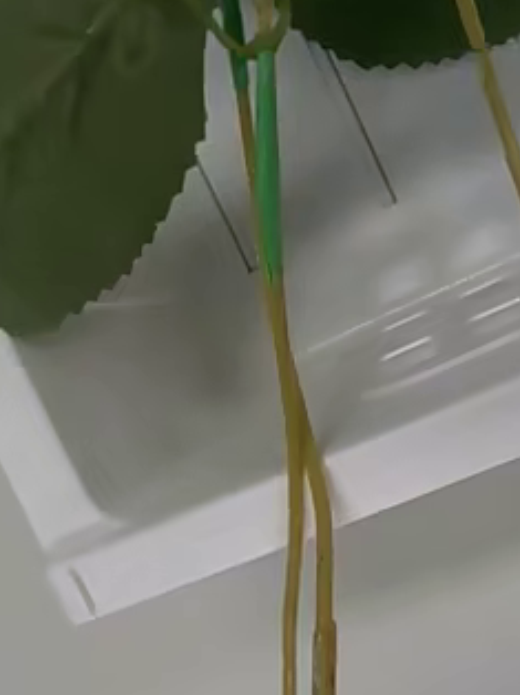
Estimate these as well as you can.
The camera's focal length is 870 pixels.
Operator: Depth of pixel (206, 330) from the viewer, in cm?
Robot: 28.2 centimeters from the camera.
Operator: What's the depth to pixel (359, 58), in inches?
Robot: That's 10.6 inches.
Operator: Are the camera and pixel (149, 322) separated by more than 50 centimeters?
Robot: No
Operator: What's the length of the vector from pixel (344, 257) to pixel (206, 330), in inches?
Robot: My estimate is 2.0 inches.
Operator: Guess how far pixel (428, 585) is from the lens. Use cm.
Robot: I'd estimate 29.9 centimeters.
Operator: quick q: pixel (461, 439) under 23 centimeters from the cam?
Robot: Yes
